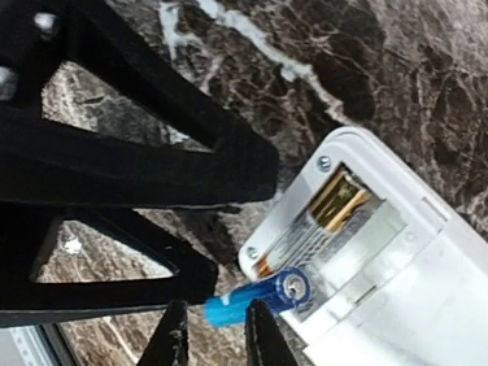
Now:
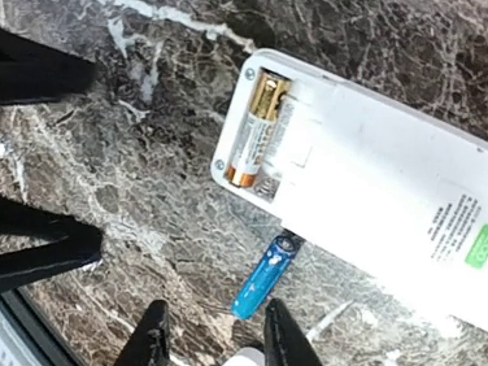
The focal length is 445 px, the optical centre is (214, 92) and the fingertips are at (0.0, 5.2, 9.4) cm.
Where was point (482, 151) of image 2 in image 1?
out of view
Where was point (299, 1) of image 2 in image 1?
[423, 74]
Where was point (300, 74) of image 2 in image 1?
[392, 192]
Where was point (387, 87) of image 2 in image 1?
out of view
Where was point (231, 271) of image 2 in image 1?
[236, 344]
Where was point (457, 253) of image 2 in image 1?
out of view
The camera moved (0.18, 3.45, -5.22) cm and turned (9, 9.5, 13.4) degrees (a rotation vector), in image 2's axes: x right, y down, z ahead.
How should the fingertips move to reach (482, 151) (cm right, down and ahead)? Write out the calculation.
Same point in image 1: out of view, so can't triangulate
Depth ≈ 11.4 cm
Right of the camera ≈ 7.9 cm
Down from the camera ≈ 1.7 cm
Offset = (right, down, depth) - fingertips = (7.9, 1.7, 11.4) - (0.0, 5.2, 9.4) = (7.9, -3.5, 2.0) cm
Between the fingers? no
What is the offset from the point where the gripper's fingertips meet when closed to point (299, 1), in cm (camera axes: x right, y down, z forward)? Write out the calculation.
Same point in image 1: (423, 74)
Lens distortion: noticeable, but triangulation still works here
Corrected for the turn = (423, 74) rotated by (-9, -9.5, -13.4) degrees = (338, 106)
Disparity in y = 106 - 1 = 105 px
Pixels from centre = 106 - 92 = 14 px
Depth = (focal length · move down - pixels from centre · move ahead) / disparity = (445 · 3.45 - 14 · (-5.22)) / 105 = (1535.25 - (-73.08)) / 105 = 1608.33 / 105 = 15.3 cm
Right of the camera = (x - centre x) · depth / focal length = (299 - 214) · 15.3 / 445 = 2.9 cm
Down from the camera = (y - centre y) · depth / focal length = (1 - 92) · 15.3 / 445 = -3.1 cm
Offset = (right, down, depth) - fingertips = (2.9, -3.1, 15.3) - (0.0, 5.2, 9.4) = (2.9, -8.3, 5.9) cm
Between the fingers? no
